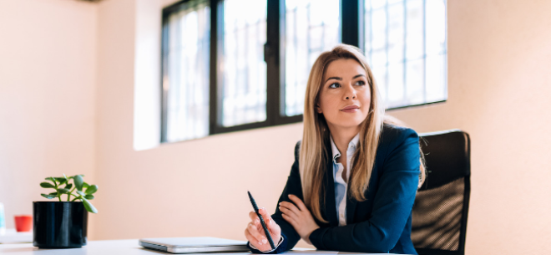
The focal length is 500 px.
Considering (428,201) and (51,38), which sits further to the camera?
(51,38)

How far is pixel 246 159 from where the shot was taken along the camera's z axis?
331 centimetres

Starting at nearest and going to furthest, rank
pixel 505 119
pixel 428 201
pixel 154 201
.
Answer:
1. pixel 428 201
2. pixel 505 119
3. pixel 154 201

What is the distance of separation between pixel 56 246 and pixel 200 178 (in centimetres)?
245

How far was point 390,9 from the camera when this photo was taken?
9.23 ft

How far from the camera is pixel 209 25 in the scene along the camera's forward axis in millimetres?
3979

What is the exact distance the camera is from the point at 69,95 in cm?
464

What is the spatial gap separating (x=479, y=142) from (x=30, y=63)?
3.90m

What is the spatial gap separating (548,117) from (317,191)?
38.8 inches

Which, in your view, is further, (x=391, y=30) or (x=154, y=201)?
(x=154, y=201)

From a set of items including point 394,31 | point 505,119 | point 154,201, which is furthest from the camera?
point 154,201

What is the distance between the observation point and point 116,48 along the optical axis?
4.55 metres

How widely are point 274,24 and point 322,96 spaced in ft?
6.07

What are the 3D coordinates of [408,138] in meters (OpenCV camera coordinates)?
(0.40, 0.03, 1.49)

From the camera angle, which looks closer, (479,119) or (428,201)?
(428,201)

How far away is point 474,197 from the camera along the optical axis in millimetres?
2084

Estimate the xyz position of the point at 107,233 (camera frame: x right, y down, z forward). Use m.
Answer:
(-1.50, 0.95, 4.44)

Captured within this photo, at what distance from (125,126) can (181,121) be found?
53 cm

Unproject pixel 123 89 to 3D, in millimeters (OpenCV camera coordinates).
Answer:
(-1349, -340, 4398)

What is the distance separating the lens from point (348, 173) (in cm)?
153

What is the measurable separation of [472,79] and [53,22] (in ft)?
12.7

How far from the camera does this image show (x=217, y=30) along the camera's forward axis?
12.8 feet

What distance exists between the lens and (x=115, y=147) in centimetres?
446
